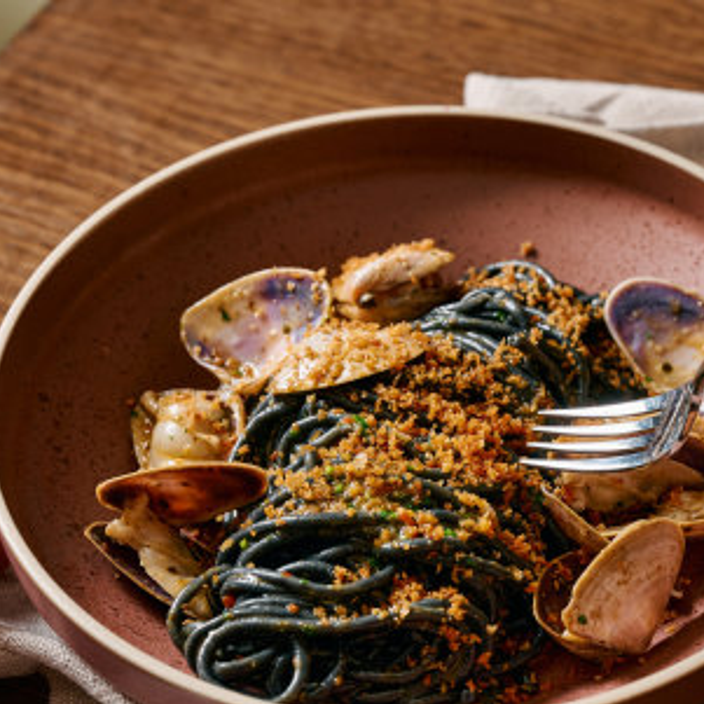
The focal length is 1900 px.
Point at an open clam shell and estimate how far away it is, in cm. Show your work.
Pixel: (185, 489)
Edge pixels: (97, 497), (265, 485)
Apparent size = √((265 - 97)² + (497 - 485)²) = 168 px
Actual size ≈ 4.6 cm
Depth = focal length · actual size / apparent size = 1900 · 4.6 / 168 = 52.0 cm
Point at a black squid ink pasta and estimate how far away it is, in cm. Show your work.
Pixel: (403, 515)
Edge pixels: (267, 698), (571, 291)
Apparent size = √((571 - 267)² + (698 - 291)²) = 508 px
Actual size ≈ 14.0 cm
Depth = focal length · actual size / apparent size = 1900 · 14.0 / 508 = 52.4 cm
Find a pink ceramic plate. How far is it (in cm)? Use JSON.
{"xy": [333, 221], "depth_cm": 60.5}
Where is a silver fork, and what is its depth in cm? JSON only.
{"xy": [679, 405], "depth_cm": 52.8}
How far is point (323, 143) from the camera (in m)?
0.60
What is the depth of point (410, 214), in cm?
60.7
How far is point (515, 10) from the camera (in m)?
0.72
